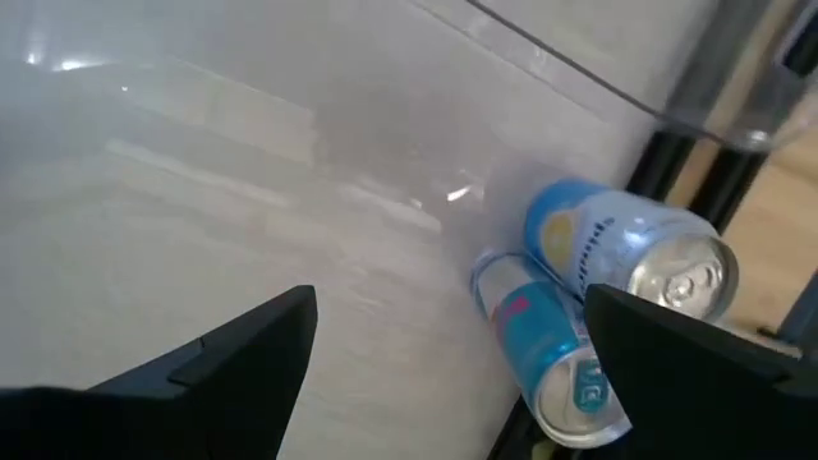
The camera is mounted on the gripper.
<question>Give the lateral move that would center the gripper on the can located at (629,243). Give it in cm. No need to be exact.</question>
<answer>9 centimeters to the right</answer>
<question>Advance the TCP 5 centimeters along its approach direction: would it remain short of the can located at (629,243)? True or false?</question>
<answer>true</answer>
